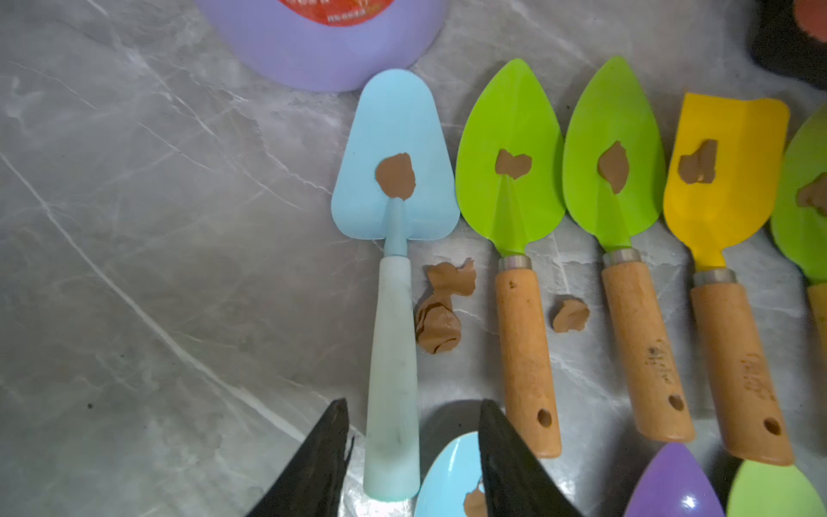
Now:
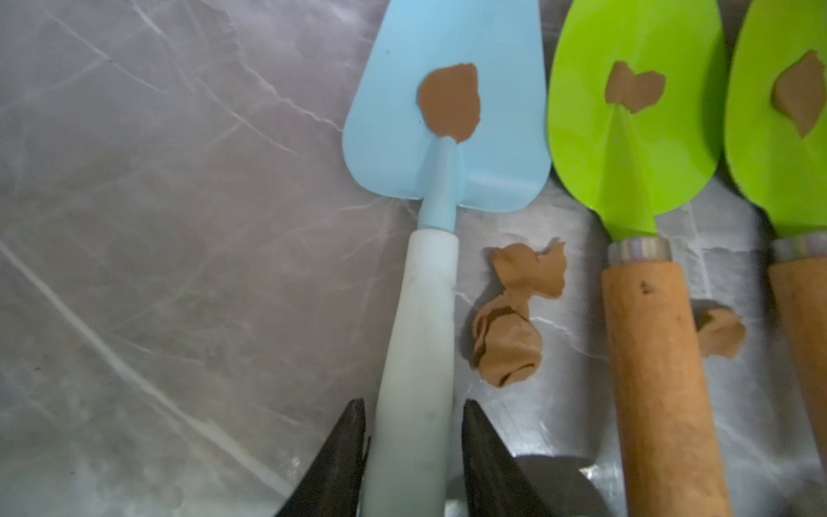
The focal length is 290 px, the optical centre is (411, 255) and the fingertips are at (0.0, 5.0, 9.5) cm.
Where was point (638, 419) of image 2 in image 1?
[507, 361]
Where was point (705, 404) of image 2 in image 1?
[540, 348]
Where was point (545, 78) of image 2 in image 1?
[454, 161]
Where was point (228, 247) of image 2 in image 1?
[255, 270]
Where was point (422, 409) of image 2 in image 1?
[398, 360]
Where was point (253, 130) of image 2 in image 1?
[272, 194]
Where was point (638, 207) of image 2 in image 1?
[513, 237]
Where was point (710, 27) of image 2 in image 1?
[555, 128]
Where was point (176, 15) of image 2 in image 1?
[223, 123]
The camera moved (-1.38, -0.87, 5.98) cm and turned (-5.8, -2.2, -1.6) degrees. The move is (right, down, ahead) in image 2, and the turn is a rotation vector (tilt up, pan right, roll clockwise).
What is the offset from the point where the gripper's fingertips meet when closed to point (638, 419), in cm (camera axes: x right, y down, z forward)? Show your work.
In image 1: (507, 361)
Lens distortion: small
Corrected for the turn = (507, 361) rotated by (5.8, 2.2, 1.6) degrees = (514, 333)
Parallax in x = 514 - 638 = -124 px
Pixels from centre = 514 - 411 = 103 px
Depth = (focal length * move right - pixels from centre * move ahead) / parallax = (290 * (-1.38) - 103 * 5.98) / (-124) = (-400.2 - 615.94) / (-124) = -1016.14 / (-124) = 8.2 cm
Right of the camera ~ 6.5 cm
Down from the camera ~ 4.4 cm
Offset = (right, down, depth) - fingertips = (6.5, 4.4, 8.2) - (0.0, 5.0, 9.5) = (6.5, -0.6, -1.3) cm
Would closing now pinch that exact spot? no
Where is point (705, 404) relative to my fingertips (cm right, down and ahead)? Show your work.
In image 1: (540, 348)
Lens distortion: small
Corrected for the turn = (540, 348) rotated by (5.8, 2.2, 1.6) degrees = (548, 322)
Parallax in x = 548 - 705 = -157 px
Pixels from centre = 548 - 411 = 137 px
Depth = (focal length * move right - pixels from centre * move ahead) / parallax = (290 * (-1.38) - 137 * 5.98) / (-157) = (-400.2 - 819.26) / (-157) = -1219.46 / (-157) = 7.8 cm
Right of the camera ~ 7.9 cm
Down from the camera ~ 3.7 cm
Offset = (right, down, depth) - fingertips = (7.9, 3.7, 7.8) - (0.0, 5.0, 9.5) = (7.9, -1.3, -1.7) cm
Would closing now pinch that exact spot? no
